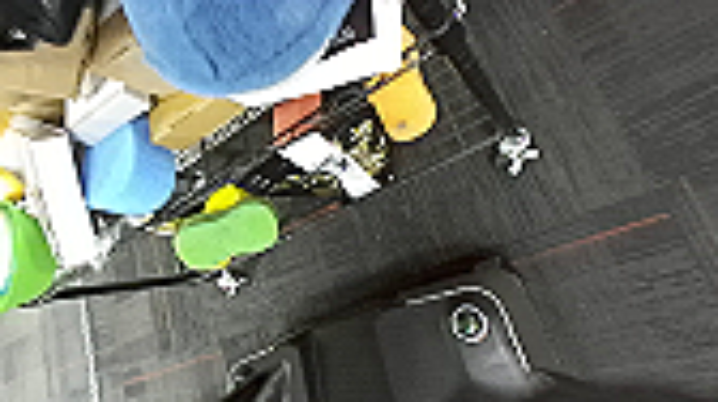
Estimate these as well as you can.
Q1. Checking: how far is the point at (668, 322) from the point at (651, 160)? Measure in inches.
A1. 12.0

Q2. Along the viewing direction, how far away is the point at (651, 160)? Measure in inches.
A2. 28.0

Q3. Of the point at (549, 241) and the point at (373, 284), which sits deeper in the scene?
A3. point at (373, 284)

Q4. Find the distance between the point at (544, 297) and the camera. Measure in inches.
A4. 31.1

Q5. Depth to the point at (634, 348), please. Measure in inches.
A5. 27.8

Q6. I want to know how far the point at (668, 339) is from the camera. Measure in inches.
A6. 26.8

